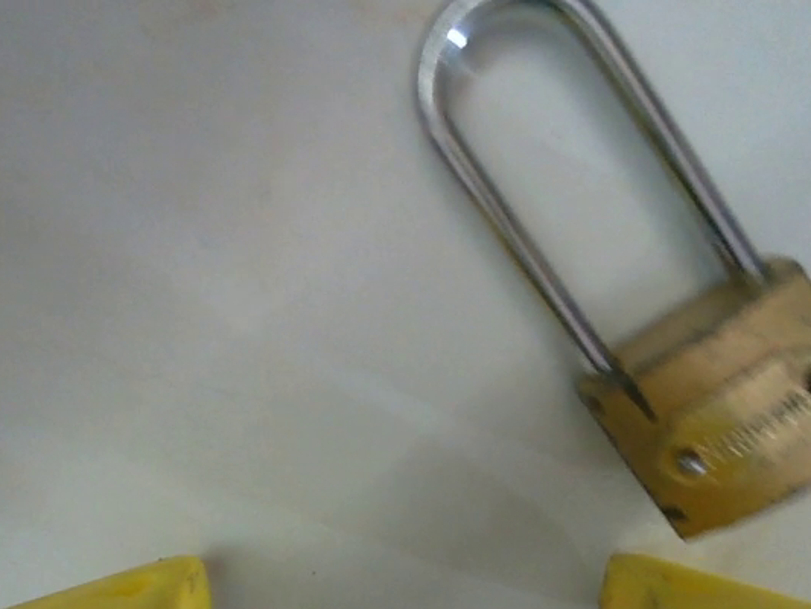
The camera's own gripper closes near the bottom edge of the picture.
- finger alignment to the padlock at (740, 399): 4cm to the right, 4cm up.
